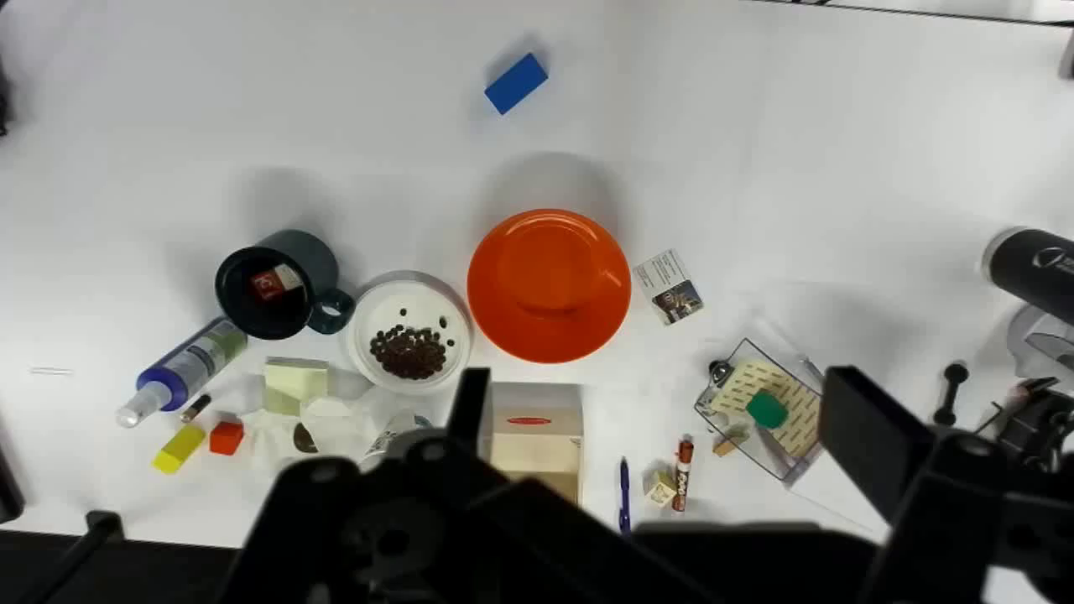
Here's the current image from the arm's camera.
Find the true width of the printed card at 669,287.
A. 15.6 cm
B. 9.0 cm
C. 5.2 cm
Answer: C
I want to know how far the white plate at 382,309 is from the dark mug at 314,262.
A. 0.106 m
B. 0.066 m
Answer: A
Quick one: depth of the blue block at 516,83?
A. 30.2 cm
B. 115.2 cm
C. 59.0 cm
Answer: C
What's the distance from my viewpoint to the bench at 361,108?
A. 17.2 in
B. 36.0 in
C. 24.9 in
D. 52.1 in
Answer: C
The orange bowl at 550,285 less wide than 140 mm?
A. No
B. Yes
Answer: A
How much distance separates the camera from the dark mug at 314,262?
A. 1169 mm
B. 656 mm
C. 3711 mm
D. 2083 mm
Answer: B
